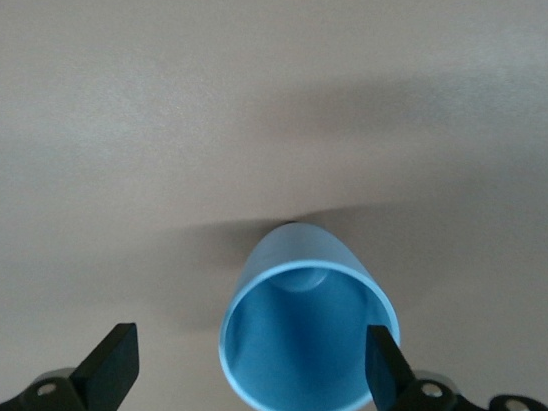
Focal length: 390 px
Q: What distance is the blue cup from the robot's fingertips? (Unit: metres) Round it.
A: 0.09
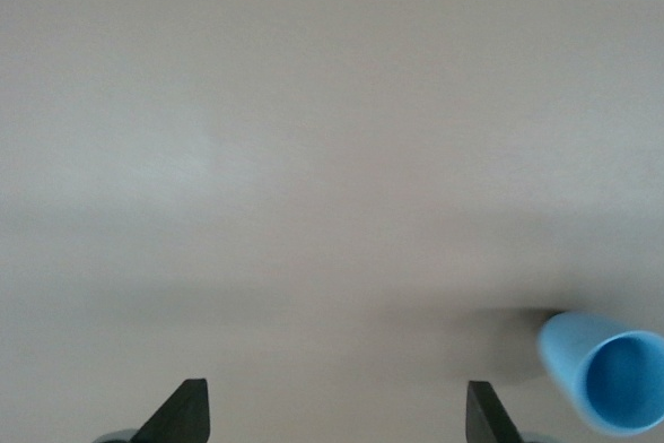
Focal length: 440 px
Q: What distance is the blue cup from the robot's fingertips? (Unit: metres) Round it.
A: 0.32
